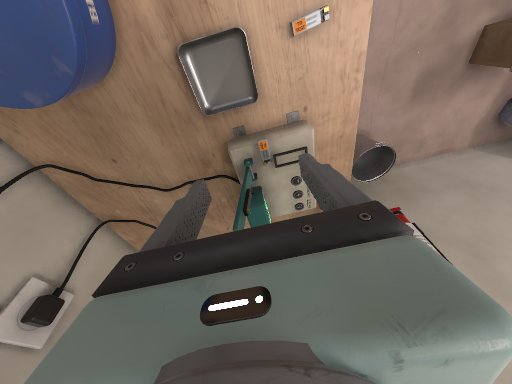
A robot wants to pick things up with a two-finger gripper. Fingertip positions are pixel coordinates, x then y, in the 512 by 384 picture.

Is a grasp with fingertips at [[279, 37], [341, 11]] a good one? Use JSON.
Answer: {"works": true}

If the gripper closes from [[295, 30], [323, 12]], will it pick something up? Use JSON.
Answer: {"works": false, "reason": "too_narrow"}

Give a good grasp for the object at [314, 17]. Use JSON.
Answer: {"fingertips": [[306, 1], [311, 39]]}

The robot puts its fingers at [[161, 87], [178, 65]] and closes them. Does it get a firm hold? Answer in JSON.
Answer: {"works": false, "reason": "misses"}

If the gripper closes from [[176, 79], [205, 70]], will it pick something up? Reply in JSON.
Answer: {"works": true}

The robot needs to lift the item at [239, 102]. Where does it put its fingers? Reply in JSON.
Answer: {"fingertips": [[185, 86], [203, 80]]}

